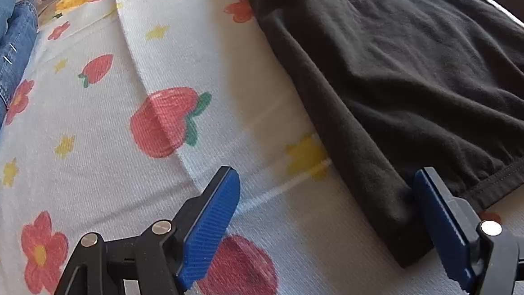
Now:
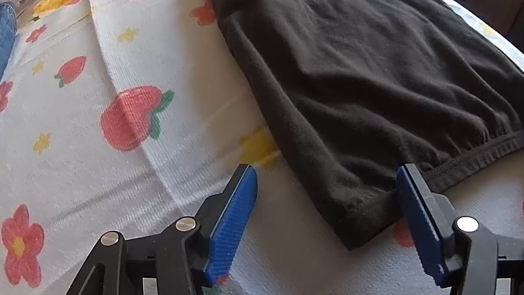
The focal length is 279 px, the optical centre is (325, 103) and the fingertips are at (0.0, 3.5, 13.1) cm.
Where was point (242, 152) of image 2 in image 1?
[289, 161]
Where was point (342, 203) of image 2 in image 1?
[402, 219]
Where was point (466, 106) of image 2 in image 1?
[517, 111]
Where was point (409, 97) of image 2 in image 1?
[463, 103]
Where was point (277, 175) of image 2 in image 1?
[327, 187]
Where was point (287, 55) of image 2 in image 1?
[336, 56]
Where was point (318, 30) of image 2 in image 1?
[363, 30]
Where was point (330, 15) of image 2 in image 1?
[373, 13]
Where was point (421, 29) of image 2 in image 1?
[466, 30]
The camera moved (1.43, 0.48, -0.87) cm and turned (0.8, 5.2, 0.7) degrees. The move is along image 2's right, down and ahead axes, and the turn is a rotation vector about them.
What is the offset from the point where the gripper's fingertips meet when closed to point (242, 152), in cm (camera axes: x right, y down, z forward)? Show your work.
In image 1: (289, 161)
Lens distortion: too large to triangulate
Depth ≈ 14.1 cm
Right of the camera ≈ -4.4 cm
Down from the camera ≈ 2.6 cm
Offset = (right, down, depth) - fingertips = (-4.4, 2.6, 14.1) - (0.0, 3.5, 13.1) = (-4.4, -0.9, 1.0) cm
Between the fingers? maybe
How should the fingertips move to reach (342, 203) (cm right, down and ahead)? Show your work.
In image 1: (402, 219)
Lens distortion: too large to triangulate
Depth ≈ 11.8 cm
Right of the camera ≈ 0.7 cm
Down from the camera ≈ 4.4 cm
Offset = (right, down, depth) - fingertips = (0.7, 4.4, 11.8) - (0.0, 3.5, 13.1) = (0.7, 0.9, -1.3) cm
Between the fingers? yes
